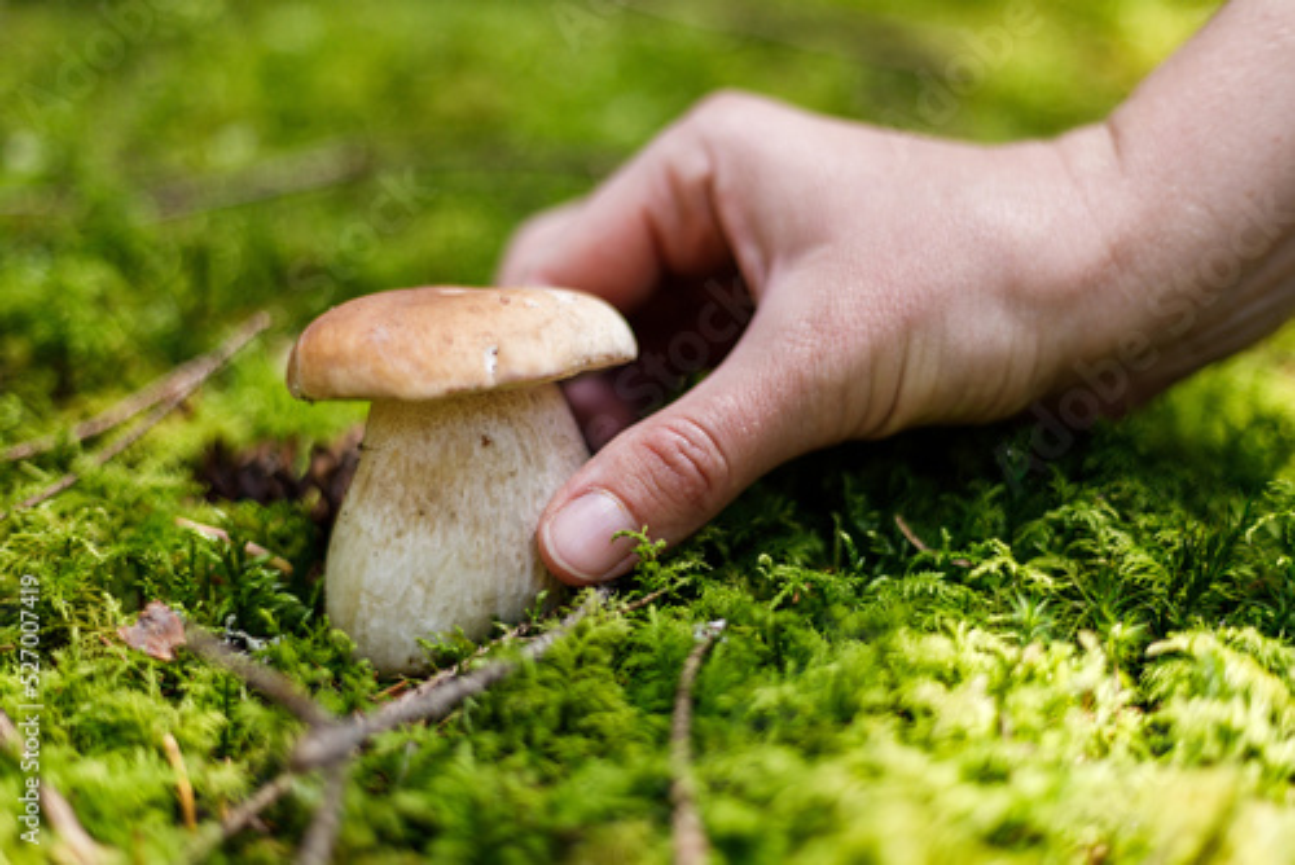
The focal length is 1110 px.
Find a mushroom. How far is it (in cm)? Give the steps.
Position in the image: (449, 451)
Edges: (392, 672), (493, 288)
Size in the image = sqrt((493 - 392)^2 + (672 - 288)^2) = 397 px
Actual size ≈ 7.8 cm
Distance = focal length * actual size / size in the image = 1110 * 7.8 / 397 = 21.8 cm
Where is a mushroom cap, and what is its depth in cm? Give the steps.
Position in the image: (454, 343)
Edges: (288, 361), (628, 327)
Size in the image = sqrt((628 - 288)^2 + (361 - 327)^2) = 342 px
Actual size ≈ 6.1 cm
Distance = focal length * actual size / size in the image = 1110 * 6.1 / 342 = 19.8 cm
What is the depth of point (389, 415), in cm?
22.4
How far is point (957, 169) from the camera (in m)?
0.247
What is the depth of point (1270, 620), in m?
0.200
